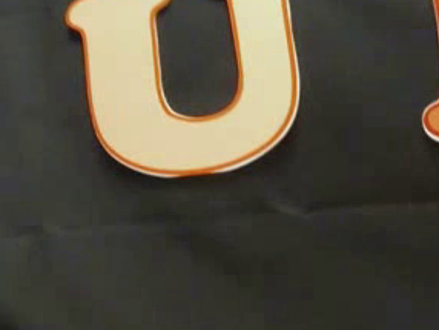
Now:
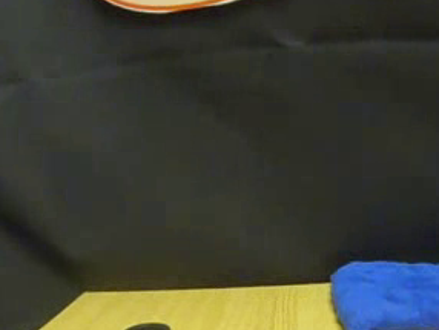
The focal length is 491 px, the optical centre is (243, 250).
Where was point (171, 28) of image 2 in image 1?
[177, 191]
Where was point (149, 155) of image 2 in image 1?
[161, 306]
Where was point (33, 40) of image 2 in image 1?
[50, 193]
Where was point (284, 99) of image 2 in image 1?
[283, 258]
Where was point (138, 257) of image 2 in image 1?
out of view
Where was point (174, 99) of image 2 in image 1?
[182, 256]
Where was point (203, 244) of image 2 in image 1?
out of view
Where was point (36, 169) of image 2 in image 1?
[57, 314]
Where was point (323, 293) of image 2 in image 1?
out of view
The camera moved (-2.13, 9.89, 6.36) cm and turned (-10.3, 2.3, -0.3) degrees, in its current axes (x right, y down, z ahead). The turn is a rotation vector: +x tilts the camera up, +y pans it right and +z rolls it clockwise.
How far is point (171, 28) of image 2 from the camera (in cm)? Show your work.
Match in image 1: (177, 191)
Lens distortion: too large to triangulate
Depth ≈ 51.7 cm
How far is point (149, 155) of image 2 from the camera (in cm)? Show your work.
Match in image 1: (161, 306)
Lens distortion: too large to triangulate
Depth ≈ 58.3 cm
